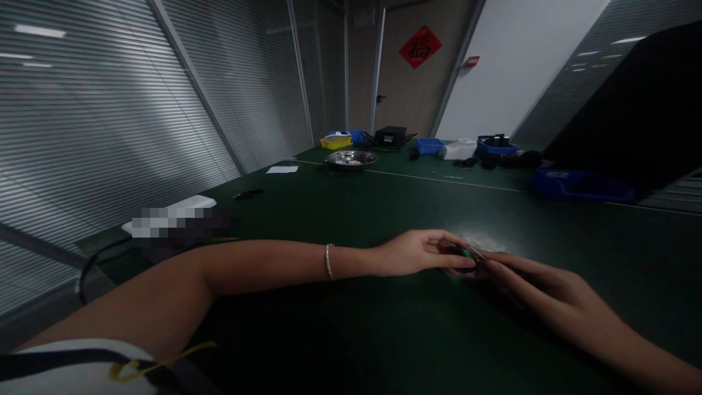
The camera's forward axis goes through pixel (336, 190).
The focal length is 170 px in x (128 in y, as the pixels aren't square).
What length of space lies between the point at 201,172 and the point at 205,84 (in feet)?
2.828

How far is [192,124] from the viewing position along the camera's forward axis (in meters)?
1.222

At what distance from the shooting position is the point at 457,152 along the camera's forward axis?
676 mm

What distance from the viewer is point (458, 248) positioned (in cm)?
23.1

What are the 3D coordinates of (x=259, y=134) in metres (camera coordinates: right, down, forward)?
(-0.790, -0.765, 1.738)

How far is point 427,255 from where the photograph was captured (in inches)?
8.37

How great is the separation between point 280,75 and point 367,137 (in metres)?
1.474

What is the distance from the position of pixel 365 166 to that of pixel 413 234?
17.08 inches

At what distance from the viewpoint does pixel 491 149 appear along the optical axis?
0.687 m

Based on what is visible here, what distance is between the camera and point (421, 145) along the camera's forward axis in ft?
2.541

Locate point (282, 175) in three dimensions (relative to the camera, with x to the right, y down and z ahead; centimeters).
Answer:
(-19.4, -7.0, 60.8)

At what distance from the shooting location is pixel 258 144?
68.52 inches

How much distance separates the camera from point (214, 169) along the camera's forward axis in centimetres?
152.6

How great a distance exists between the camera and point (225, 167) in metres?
1.595

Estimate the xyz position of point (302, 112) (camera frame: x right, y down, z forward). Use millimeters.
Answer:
(-426, -1287, 2106)

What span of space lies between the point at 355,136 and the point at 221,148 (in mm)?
1214

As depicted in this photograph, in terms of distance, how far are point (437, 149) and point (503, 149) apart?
0.238 meters

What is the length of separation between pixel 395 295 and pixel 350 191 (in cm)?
37.4
